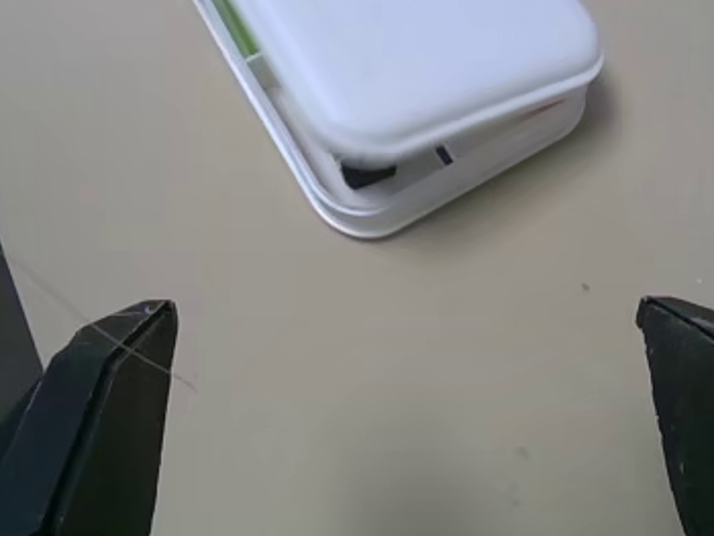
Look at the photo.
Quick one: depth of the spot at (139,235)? 23.7 centimeters
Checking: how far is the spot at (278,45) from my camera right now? 21.3 centimeters
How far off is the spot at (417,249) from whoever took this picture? 22.7 centimeters
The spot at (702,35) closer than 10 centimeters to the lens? no
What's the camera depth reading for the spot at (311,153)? 23.8 centimeters
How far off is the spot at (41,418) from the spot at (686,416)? 8.0 centimeters
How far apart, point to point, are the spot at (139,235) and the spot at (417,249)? 8.1 centimeters
